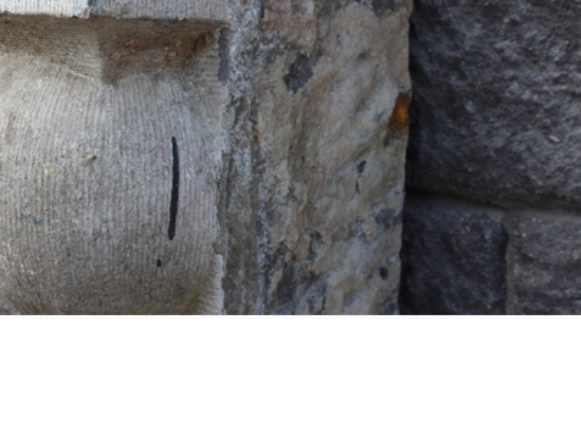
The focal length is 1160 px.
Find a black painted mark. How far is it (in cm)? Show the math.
Position in the image: (174, 190)
Opposite edges: (171, 239), (176, 140)
Size in the image = √((176 − 171)² + (239 − 140)²) = 99 px
Physical size ≈ 11.1 cm
Distance from the camera = focal length × physical size / size in the image = 1160 × 11.1 / 99 = 130.1 cm
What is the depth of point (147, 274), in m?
1.307
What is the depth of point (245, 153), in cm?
134.2
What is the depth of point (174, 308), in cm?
135.5
